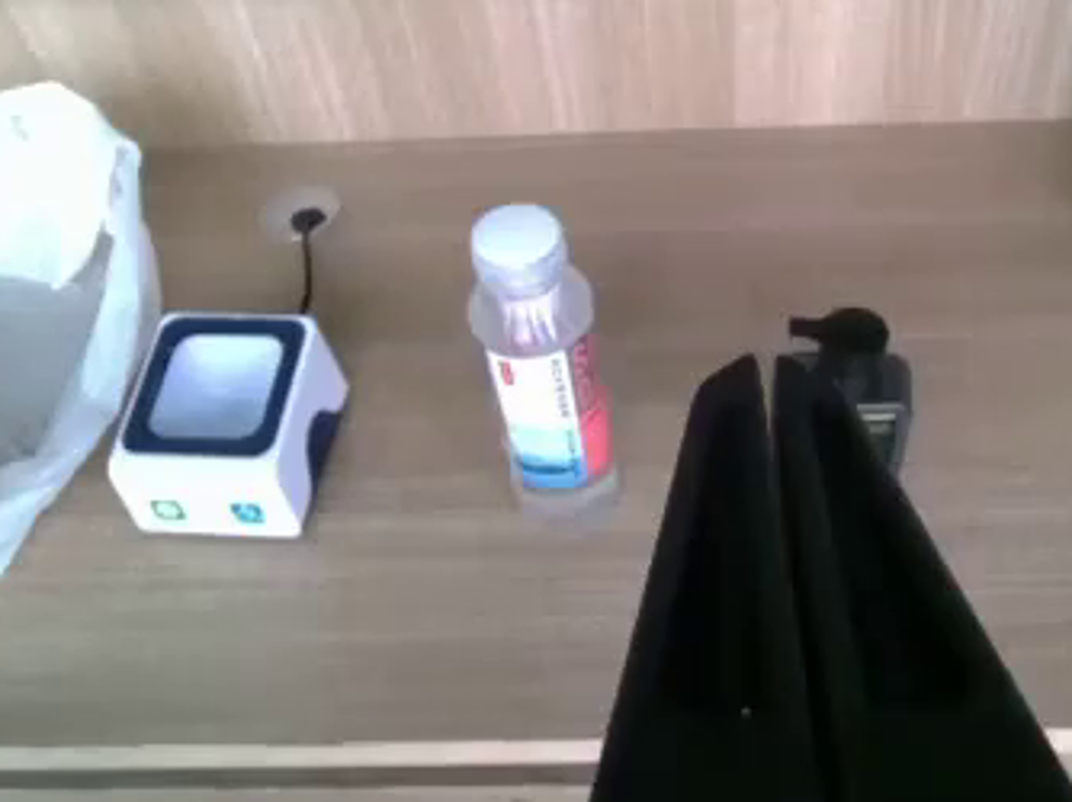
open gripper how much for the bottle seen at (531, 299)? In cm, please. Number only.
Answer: 4.8
